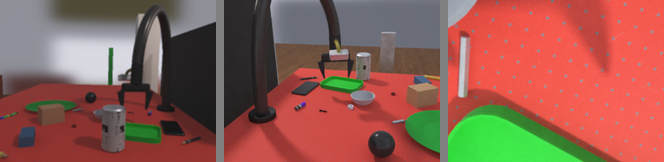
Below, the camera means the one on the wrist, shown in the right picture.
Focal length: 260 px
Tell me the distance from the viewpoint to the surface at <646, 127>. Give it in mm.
179mm

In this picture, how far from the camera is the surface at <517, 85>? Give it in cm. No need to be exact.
18cm

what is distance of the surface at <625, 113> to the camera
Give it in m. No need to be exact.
0.18m

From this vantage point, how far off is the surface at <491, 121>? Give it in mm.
181mm

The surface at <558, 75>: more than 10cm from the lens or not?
yes

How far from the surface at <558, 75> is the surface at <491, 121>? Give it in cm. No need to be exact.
6cm

